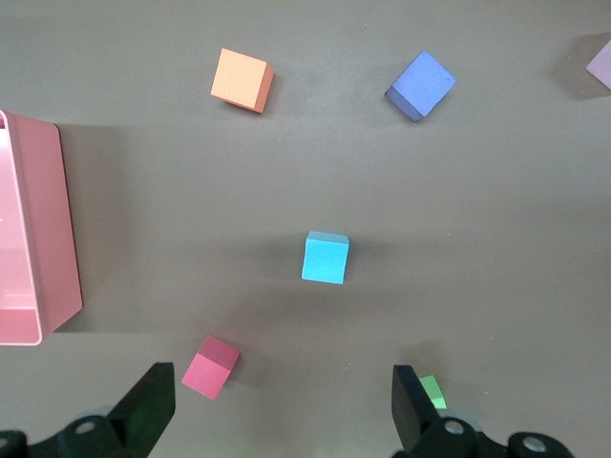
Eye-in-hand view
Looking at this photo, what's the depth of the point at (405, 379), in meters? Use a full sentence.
The estimated depth of the point at (405, 379) from the camera is 0.139 m.
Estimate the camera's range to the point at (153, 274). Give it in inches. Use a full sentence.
The point at (153, 274) appears at a camera distance of 23.5 in.
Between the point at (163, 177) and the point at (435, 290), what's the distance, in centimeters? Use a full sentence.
As the crow flies, the point at (163, 177) to the point at (435, 290) is 45.6 cm.
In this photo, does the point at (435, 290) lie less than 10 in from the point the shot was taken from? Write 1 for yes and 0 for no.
0
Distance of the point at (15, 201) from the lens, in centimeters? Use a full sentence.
The point at (15, 201) lies at roughly 57.9 cm from the camera.
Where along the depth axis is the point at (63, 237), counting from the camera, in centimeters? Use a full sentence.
The z-distance from the camera to the point at (63, 237) is 56.5 cm.
